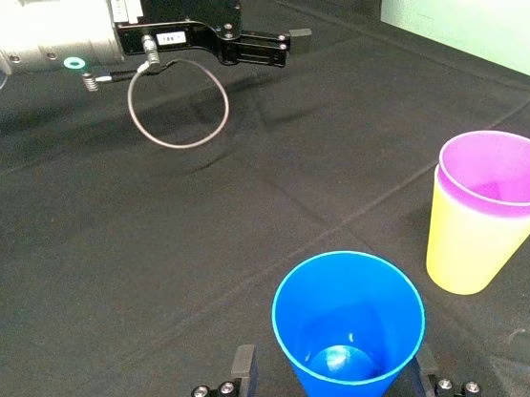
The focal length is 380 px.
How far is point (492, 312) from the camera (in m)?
0.244
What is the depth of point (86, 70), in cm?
29.6
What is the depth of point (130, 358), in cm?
23.4
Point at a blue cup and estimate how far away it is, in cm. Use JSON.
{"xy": [348, 315], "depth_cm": 20.7}
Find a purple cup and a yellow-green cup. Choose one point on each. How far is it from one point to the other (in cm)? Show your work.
Purple cup: pixel (502, 172), depth ≈ 22.8 cm
Yellow-green cup: pixel (472, 253), depth ≈ 21.5 cm
Offset across the image ≈ 5.5 cm
Depth offset = 22.8 − 21.5 = 1.3 cm
Straight-line distance = √(offset across the image² + depth offset²) = √(5.5² + 1.3²) = 5.7 cm
